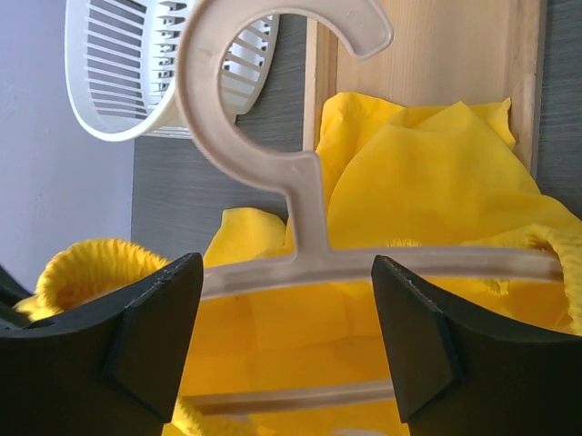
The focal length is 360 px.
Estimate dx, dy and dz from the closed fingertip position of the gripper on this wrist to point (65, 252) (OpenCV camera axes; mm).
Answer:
(-105, -1, 18)

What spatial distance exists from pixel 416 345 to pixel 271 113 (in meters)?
0.484

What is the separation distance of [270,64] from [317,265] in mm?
453

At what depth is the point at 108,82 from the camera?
2.224 feet

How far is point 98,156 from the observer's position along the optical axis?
77.8cm

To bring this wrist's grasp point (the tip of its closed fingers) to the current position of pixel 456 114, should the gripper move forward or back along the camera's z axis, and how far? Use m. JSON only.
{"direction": "forward", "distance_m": 0.168}

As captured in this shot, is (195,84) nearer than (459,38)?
Yes

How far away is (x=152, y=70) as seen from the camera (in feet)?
2.366

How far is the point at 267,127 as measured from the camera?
54.3 cm

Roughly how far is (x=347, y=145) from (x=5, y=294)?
337mm

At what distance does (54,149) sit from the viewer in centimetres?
71.3

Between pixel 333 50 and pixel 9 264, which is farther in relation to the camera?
pixel 9 264

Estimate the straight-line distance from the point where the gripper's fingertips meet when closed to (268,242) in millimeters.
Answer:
354

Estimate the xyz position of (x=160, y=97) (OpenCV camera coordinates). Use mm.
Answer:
(-261, -237, 699)

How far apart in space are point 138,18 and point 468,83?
648 millimetres

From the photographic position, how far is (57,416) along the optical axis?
2.50 inches

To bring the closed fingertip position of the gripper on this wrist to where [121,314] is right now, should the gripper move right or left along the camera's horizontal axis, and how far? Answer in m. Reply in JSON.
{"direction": "left", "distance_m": 0.037}

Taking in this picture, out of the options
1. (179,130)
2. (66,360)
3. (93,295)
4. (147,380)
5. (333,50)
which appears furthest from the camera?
(179,130)

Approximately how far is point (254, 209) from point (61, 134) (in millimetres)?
479

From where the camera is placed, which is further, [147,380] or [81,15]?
[81,15]

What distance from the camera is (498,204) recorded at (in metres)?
0.287

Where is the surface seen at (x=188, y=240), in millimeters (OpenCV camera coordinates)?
(-197, 43, 676)

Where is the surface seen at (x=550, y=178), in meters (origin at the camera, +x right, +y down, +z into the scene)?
(0.236, -0.036, 0.322)

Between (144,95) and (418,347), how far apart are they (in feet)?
2.518

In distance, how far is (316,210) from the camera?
15.5cm

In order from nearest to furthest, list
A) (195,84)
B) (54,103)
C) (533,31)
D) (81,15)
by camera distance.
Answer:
1. (195,84)
2. (533,31)
3. (81,15)
4. (54,103)

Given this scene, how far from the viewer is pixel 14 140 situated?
26.07 inches
